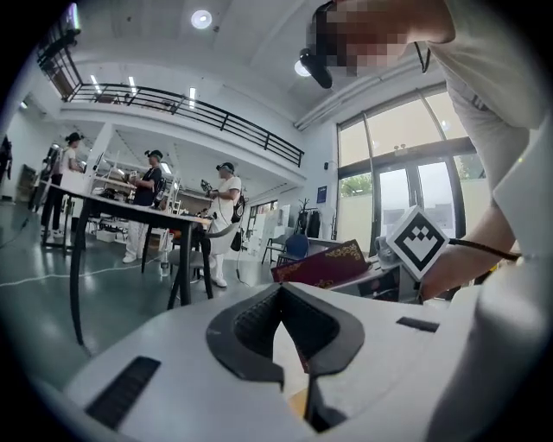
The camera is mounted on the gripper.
**In this picture, how far from the camera is point column 347, row 238?
A. 6.05m B. 2.87m C. 1.36m**
B

**Please report the distance between the lens and point column 283, row 172.
A. 2.48m B. 3.55m C. 5.10m**
B

**is point column 247, row 181 nearer to camera compared to point column 338, row 205
A. Yes B. No**
B

**How distant is point column 338, row 205 from point column 283, row 172?
A. 0.82m B. 1.74m C. 0.39m**
B

**Point column 238, row 121 closer than 6m to the lens?
A. Yes B. No**
A

**What's the distance between point column 247, row 181 and point column 238, row 132?
A. 9.53m B. 3.32m C. 5.63m D. 1.96m**
D

